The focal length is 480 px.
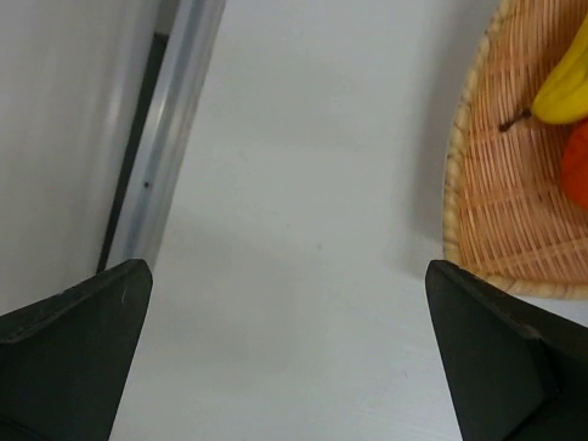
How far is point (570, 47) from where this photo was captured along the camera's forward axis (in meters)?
0.257

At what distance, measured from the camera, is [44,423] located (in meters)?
0.094

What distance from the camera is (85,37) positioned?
311 millimetres

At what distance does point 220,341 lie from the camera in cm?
31.2

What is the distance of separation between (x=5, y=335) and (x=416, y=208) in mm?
252

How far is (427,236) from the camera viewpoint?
300mm

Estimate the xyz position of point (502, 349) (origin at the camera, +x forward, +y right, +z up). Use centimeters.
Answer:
(9.2, 4.1, -2.5)

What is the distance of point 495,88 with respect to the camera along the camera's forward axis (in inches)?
10.55

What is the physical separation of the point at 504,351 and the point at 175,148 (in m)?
0.265

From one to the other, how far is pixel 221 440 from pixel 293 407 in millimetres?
53

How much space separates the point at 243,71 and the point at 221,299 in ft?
0.492

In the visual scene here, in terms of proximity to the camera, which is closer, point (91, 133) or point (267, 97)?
point (267, 97)

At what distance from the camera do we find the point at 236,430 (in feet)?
1.026

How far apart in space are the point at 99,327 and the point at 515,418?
0.095 meters

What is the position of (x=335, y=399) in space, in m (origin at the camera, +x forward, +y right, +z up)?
(0.307, 0.027, -0.116)

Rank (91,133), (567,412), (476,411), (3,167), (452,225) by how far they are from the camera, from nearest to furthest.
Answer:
(567,412) → (476,411) → (452,225) → (3,167) → (91,133)

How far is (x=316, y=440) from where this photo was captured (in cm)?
30.9

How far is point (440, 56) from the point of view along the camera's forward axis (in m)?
0.298

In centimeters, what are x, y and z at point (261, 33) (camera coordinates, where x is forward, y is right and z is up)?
(30.7, -2.1, 12.2)

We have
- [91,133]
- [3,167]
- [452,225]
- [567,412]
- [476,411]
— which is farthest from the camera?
[91,133]

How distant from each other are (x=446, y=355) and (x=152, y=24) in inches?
11.74

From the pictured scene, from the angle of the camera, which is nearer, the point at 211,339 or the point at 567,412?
the point at 567,412

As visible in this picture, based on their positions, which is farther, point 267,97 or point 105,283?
point 267,97
